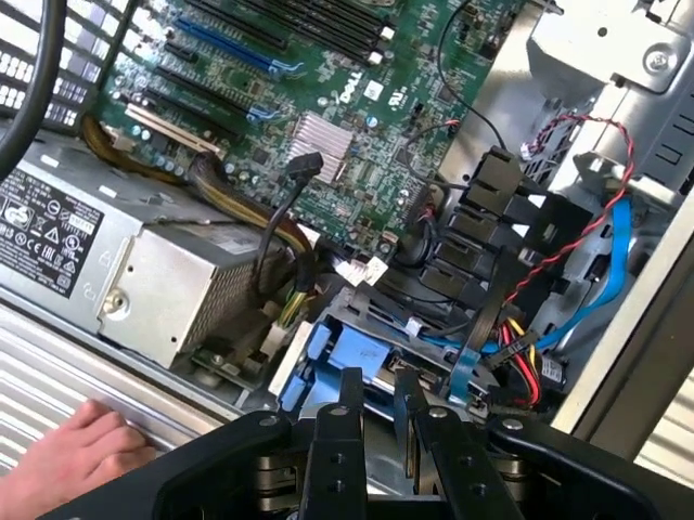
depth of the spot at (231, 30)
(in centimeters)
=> around 34.8 cm
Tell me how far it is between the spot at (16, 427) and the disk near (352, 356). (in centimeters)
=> around 40.7 cm
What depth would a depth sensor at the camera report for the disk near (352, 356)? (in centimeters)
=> around 22.4 cm
